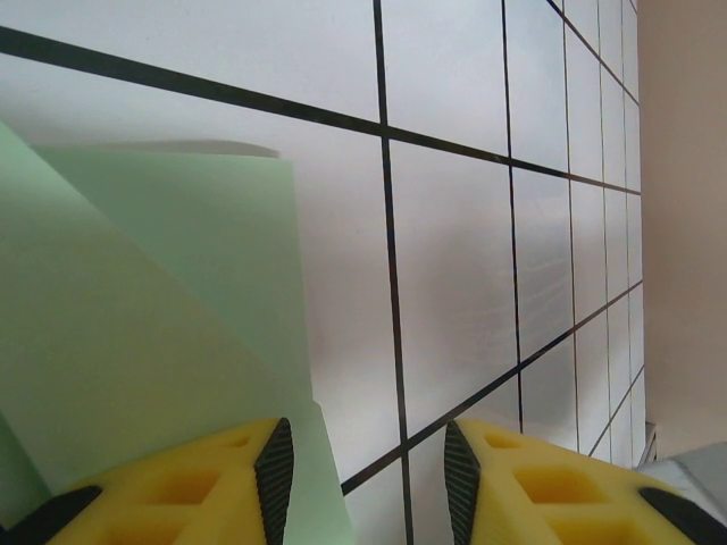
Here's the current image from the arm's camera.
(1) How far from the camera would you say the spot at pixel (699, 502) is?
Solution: roughly 0.091 m
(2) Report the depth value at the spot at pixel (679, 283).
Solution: roughly 0.551 m
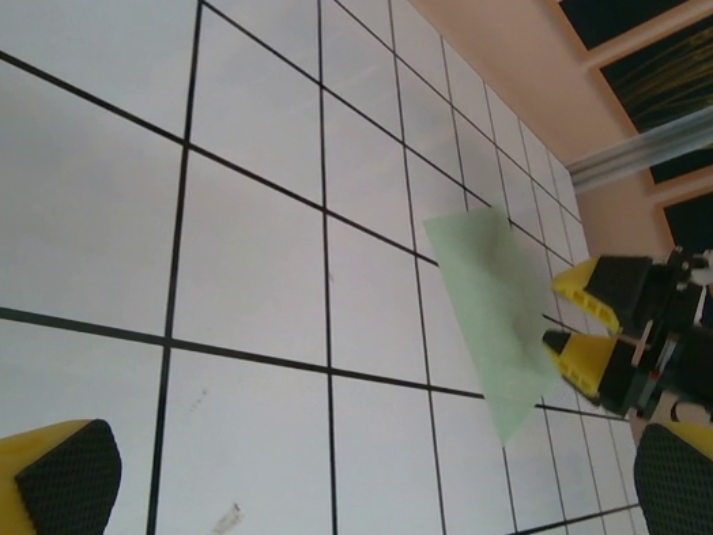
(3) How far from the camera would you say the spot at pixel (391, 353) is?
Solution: roughly 0.349 m
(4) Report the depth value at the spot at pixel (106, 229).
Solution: roughly 0.222 m
